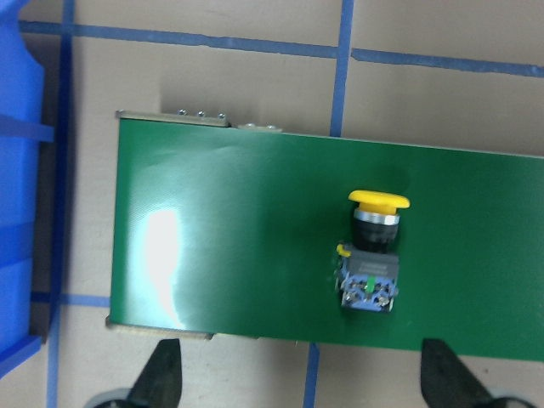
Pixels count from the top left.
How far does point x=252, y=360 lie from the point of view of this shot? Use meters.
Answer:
0.36m
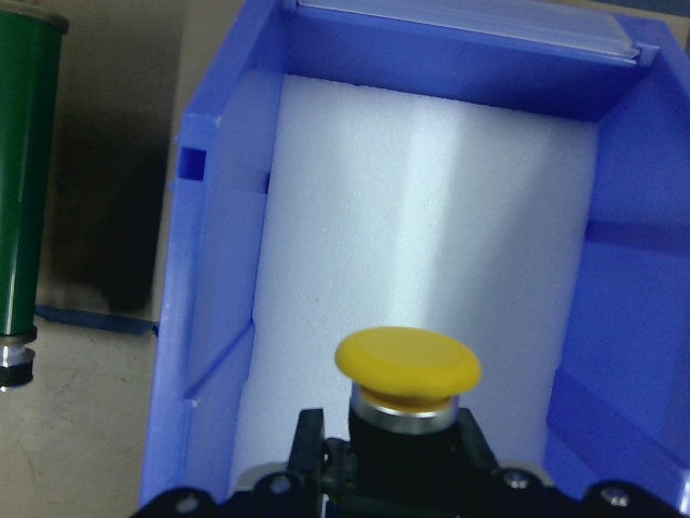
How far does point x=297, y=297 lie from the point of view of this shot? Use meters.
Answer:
0.28m
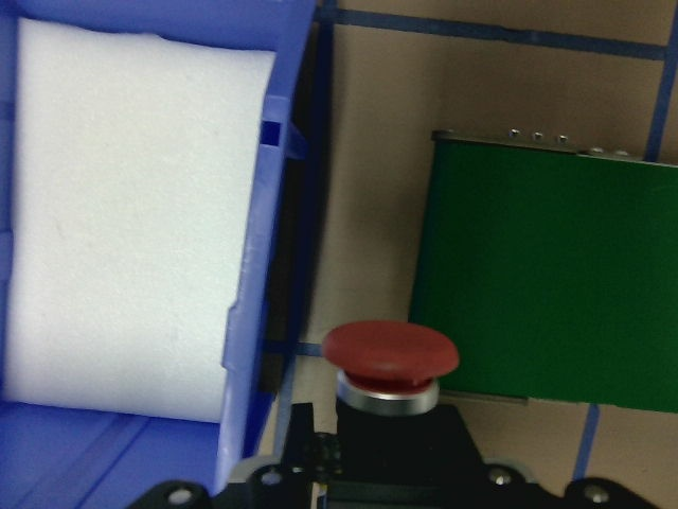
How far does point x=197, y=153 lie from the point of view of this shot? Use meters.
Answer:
0.32m
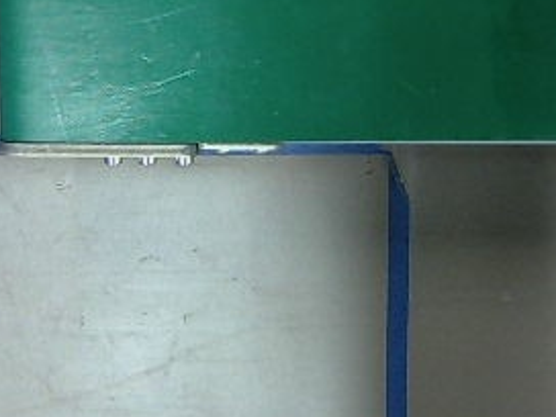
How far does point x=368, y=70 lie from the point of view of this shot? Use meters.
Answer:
0.37m
